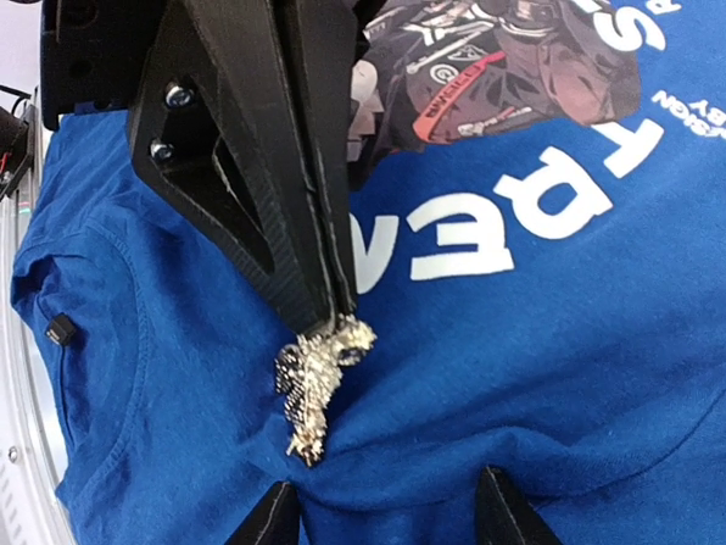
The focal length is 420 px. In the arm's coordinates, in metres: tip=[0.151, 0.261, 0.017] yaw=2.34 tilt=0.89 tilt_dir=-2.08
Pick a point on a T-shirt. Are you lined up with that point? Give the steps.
T-shirt: pixel (567, 211)
Where the gripper would land if it went straight down: (390, 499)
Offset right in the image ≈ 0.055 m
Offset up in the image ≈ 0.077 m
Image right, in the arm's axes = (cos(yaw), sin(yaw)) = (cos(2.34), sin(2.34)) = (-0.696, 0.718)
Image up, in the arm's axes = (-sin(yaw), cos(yaw)) = (-0.718, -0.696)
Move = offset right · image right + offset up · image up = 0.055 · (-0.696, 0.718) + 0.077 · (-0.718, -0.696) = (-0.094, -0.014) m
Goal = tip + move = (0.151, 0.261) + (-0.094, -0.014) = (0.057, 0.247) m
Length of the move = √((-0.094)² + (-0.014)²) = 0.095 m
Lined up (within 0.02 m)? 0.095 ≥ 0.02, so no
